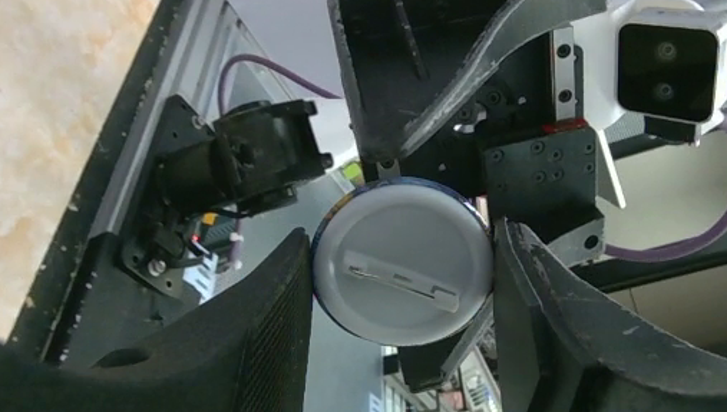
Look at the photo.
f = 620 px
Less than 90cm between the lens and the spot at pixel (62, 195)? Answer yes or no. yes
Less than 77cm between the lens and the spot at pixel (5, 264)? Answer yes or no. yes
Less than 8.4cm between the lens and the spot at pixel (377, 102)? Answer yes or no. no
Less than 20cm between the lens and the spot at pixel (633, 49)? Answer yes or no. no
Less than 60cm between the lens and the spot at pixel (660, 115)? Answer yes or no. yes
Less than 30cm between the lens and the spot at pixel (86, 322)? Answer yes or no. no
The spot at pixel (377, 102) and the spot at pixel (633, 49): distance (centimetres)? roughly 13.7cm
